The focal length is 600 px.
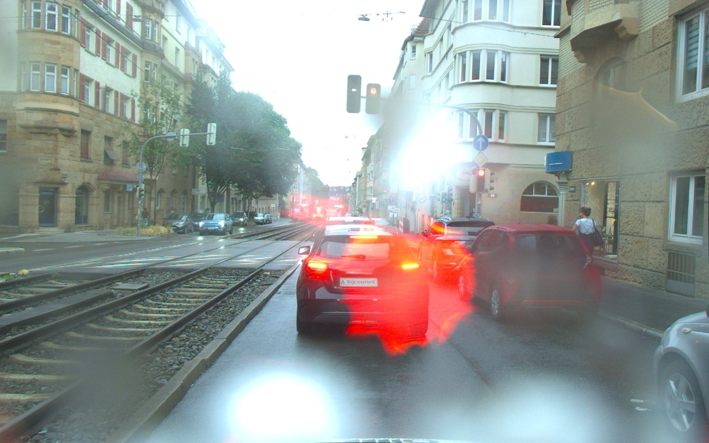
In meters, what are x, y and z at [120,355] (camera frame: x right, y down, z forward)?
(-2.82, 1.54, 7.01)

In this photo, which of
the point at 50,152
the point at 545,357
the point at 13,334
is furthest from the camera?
the point at 50,152

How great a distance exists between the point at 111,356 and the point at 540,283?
19.8 feet

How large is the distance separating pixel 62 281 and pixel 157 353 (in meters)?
8.23

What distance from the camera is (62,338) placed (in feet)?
25.2

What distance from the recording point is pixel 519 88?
113 feet

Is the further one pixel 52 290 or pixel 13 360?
pixel 52 290

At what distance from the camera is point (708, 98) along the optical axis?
37.5ft

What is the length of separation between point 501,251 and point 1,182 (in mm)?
28491

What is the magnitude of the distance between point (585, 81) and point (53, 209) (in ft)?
125

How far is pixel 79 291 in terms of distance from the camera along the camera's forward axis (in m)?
11.7

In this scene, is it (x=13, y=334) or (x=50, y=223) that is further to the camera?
(x=50, y=223)

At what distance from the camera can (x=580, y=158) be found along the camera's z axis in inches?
691

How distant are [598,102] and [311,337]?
41.1ft

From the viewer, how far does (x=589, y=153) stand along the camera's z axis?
16.9 metres

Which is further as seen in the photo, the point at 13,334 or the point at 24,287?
the point at 24,287

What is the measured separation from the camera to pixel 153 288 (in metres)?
11.8

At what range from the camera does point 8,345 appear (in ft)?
22.0

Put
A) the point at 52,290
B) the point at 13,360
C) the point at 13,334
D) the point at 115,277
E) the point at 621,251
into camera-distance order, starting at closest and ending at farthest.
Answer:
the point at 13,360 < the point at 13,334 < the point at 52,290 < the point at 115,277 < the point at 621,251

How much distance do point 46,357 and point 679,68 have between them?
12754 millimetres

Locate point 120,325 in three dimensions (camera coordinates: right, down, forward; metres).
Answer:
(-3.62, 1.55, 9.03)

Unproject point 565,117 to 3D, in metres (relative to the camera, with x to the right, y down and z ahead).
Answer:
(6.47, -3.02, 18.82)

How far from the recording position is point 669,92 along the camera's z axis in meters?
12.8
